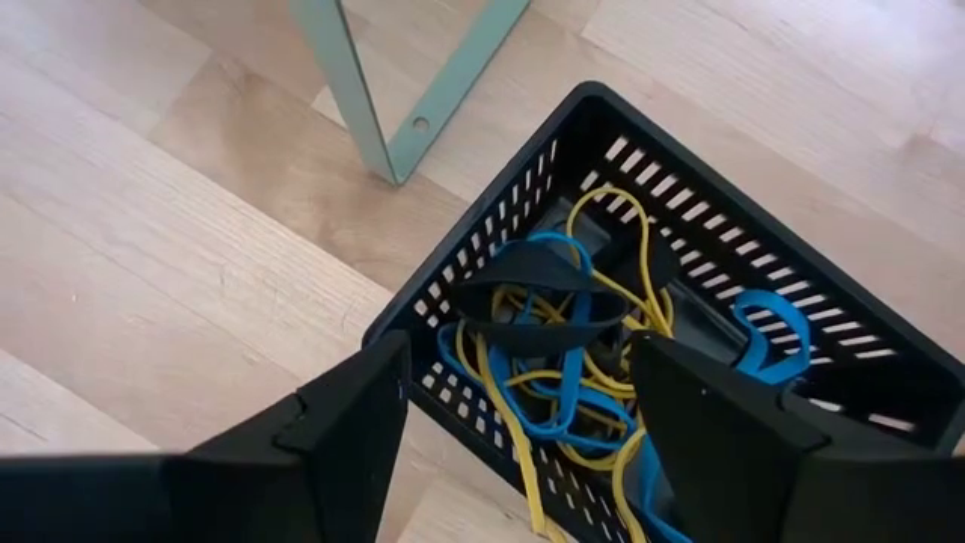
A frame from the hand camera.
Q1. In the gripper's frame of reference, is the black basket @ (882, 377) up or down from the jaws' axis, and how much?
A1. down: 0.036 m

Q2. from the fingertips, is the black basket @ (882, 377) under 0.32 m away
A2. yes

